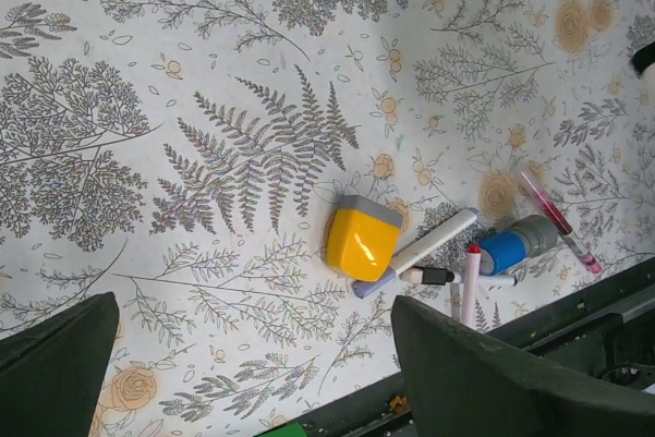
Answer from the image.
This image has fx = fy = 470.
1. For a 10cm opening, is the yellow eraser at (367, 222) narrow enough? (Y/N)
Y.
2. please estimate depth for the yellow eraser at (367, 222)
Reply in plain English.
It's roughly 31.0cm from the lens.
3. Say the depth of the blue cap at (364, 288). Reply in plain English.
It's roughly 33.0cm from the lens.
4. Distance, the yellow eraser at (367, 222) to the blue cap at (364, 288)? Reply in plain English.
Approximately 4.9cm.
